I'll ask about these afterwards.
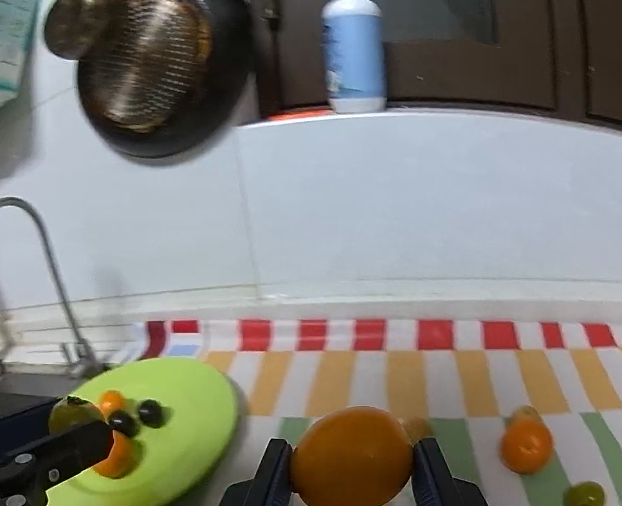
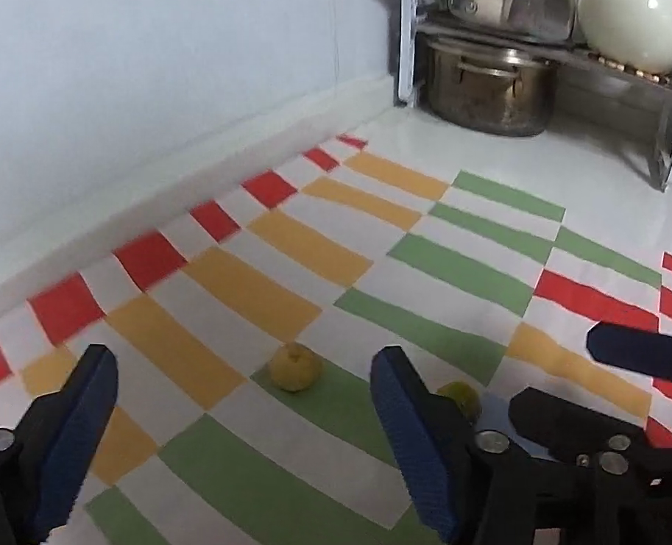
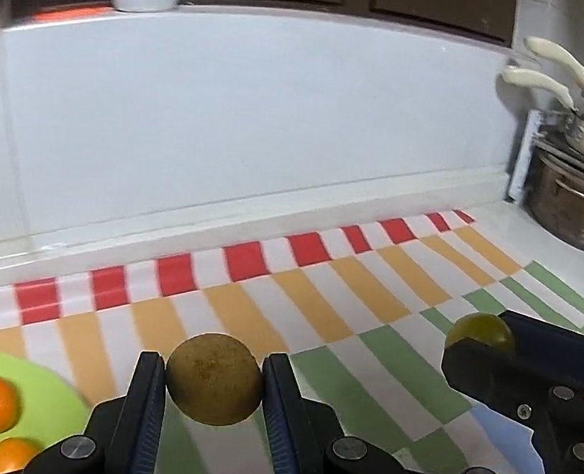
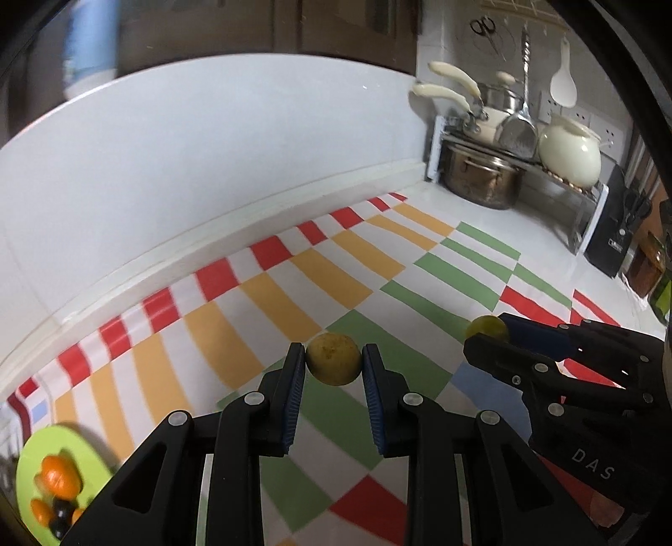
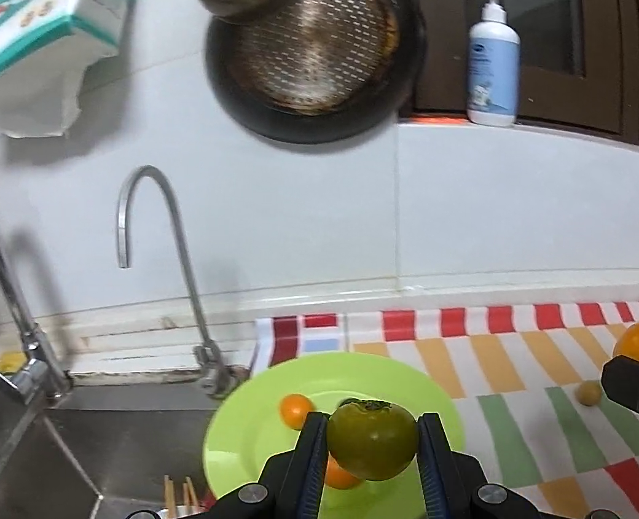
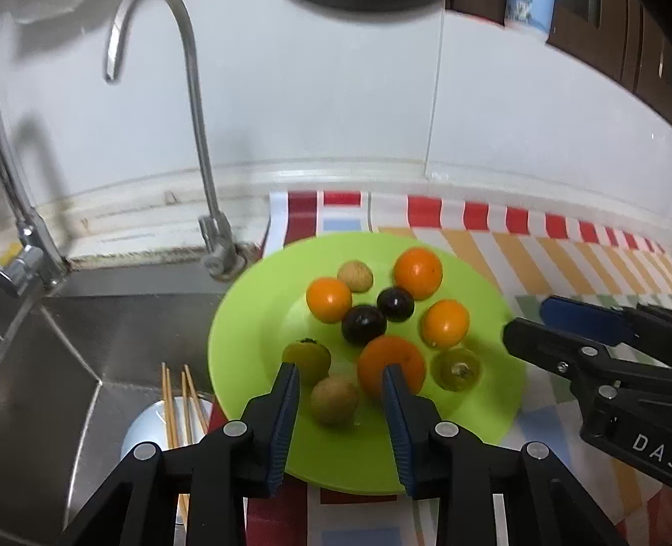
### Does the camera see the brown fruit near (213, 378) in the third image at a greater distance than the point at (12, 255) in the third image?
no

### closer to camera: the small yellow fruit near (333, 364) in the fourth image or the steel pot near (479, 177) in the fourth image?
small yellow fruit

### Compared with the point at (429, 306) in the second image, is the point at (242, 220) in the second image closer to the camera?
no

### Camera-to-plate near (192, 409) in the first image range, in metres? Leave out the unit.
0.340

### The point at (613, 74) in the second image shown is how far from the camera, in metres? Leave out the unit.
0.423

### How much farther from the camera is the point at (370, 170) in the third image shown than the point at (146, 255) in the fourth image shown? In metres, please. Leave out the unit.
0.309

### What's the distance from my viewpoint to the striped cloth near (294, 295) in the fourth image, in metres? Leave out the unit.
0.266

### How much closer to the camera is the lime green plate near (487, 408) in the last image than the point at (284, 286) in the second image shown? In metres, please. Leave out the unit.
0.154

